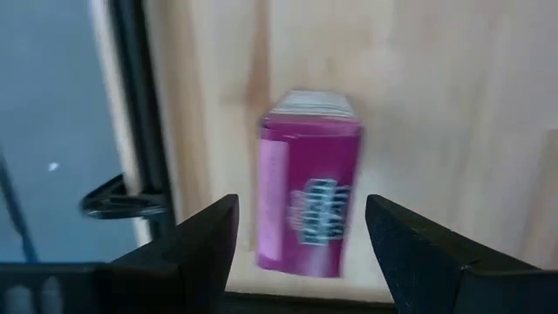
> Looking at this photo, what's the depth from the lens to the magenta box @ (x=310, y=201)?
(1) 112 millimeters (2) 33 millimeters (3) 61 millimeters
(1)
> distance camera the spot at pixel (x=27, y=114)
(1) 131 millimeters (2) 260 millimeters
(2)
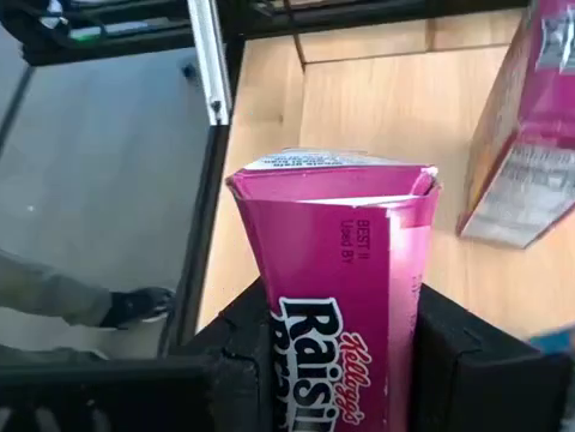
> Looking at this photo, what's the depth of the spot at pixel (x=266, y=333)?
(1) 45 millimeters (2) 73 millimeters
(2)
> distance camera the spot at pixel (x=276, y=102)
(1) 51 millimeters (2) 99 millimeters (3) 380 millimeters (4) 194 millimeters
(3)
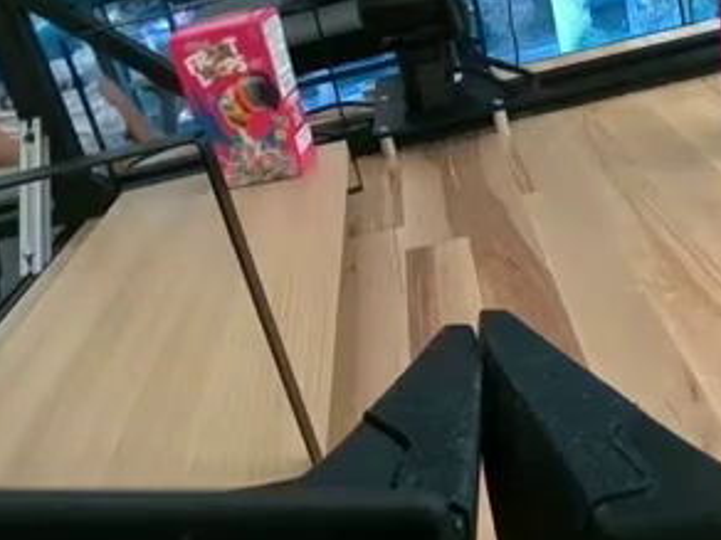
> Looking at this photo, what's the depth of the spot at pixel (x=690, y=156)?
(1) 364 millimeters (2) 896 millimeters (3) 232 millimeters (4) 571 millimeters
(4)
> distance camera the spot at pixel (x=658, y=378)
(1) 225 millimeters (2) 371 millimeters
(2)
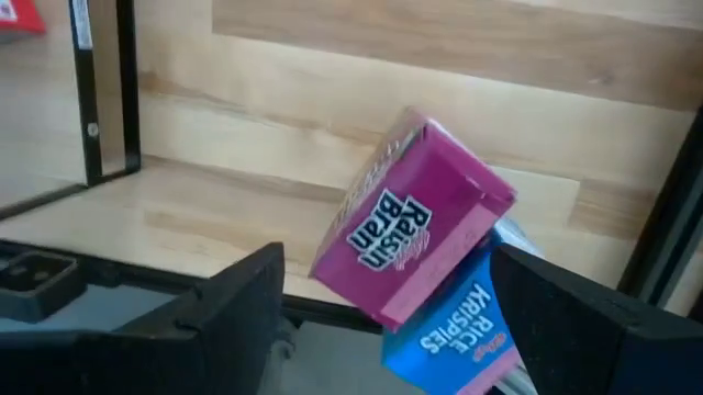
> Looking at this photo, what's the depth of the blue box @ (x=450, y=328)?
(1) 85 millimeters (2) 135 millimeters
(2)
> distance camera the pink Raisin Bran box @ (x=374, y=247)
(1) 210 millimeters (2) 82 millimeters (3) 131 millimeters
(3)
